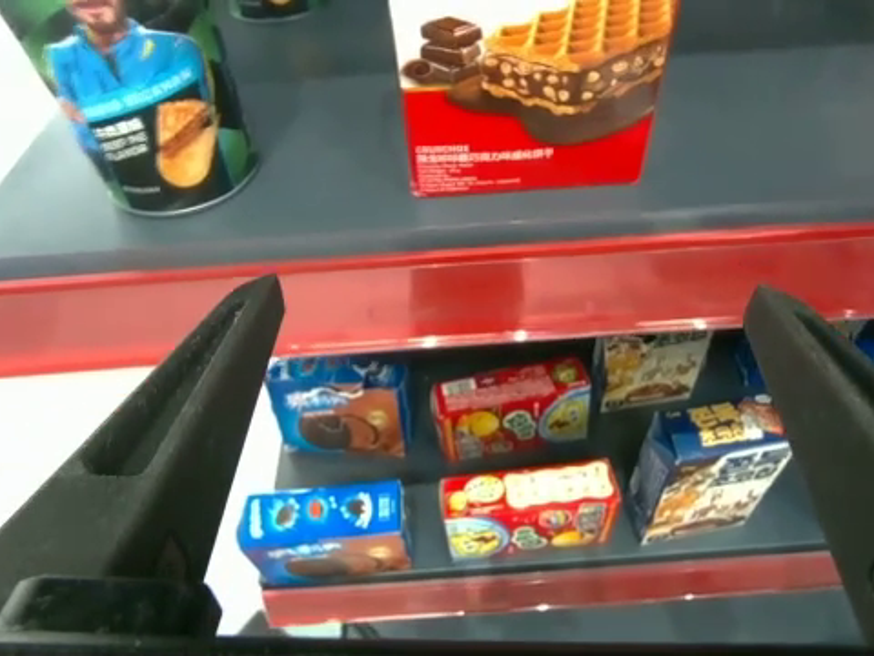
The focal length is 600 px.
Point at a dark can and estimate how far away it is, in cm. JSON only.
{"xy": [148, 110], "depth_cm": 21.5}
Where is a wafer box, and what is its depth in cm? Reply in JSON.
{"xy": [532, 92], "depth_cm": 21.1}
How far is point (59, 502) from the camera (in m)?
0.07
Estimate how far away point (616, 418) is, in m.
0.60
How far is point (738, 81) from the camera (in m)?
0.30
